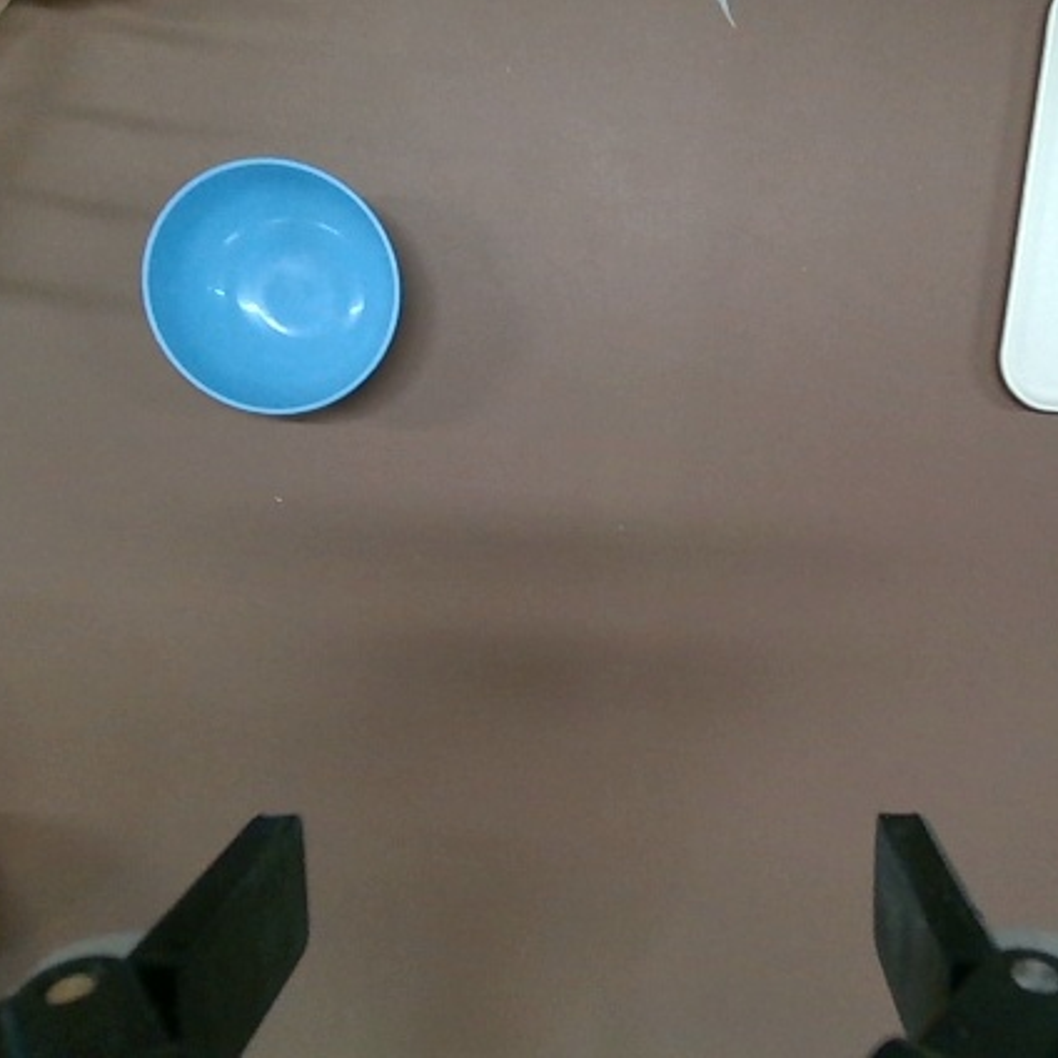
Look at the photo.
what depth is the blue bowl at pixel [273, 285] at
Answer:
0.552 metres
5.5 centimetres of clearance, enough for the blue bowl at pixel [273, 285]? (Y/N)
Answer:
N
